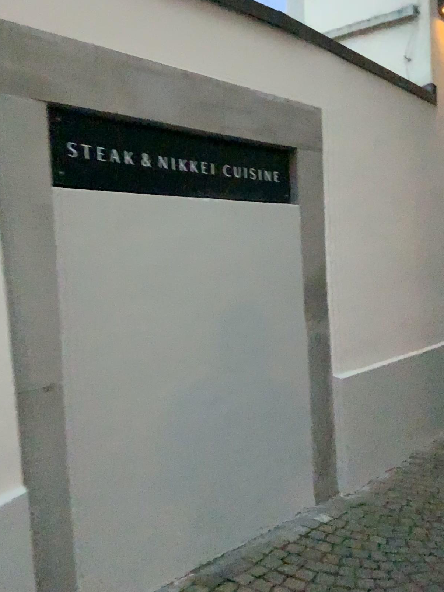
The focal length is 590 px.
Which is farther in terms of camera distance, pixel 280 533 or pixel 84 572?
pixel 280 533

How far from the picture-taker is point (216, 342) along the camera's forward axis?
2636 mm

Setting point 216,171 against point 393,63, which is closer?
point 216,171

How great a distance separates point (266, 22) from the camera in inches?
113

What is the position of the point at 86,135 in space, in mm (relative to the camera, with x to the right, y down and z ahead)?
(-508, -602, 2179)

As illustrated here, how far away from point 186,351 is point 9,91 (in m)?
1.22

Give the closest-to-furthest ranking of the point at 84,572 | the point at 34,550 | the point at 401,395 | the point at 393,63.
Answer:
the point at 34,550, the point at 84,572, the point at 401,395, the point at 393,63

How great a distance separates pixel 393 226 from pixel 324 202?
3.32ft

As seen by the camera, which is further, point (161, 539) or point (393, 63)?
point (393, 63)

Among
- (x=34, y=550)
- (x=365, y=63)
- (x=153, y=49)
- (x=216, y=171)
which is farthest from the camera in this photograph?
(x=365, y=63)

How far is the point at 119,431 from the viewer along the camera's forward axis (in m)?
2.24

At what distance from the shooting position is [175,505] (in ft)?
8.04

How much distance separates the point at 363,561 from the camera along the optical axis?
253 centimetres

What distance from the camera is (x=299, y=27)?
3102 millimetres

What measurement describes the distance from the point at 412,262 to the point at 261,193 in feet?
6.31

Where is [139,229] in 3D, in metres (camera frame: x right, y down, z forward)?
(-0.33, -0.26, 2.31)

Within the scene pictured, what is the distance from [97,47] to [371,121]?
2203mm

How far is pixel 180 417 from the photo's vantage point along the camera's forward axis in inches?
97.5

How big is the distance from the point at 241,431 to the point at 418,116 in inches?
118

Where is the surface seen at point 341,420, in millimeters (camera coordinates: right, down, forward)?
(673, 702, 3348)

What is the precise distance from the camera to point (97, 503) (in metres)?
2.17

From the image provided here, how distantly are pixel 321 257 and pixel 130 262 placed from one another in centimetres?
132

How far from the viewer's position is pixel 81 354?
2.12 metres
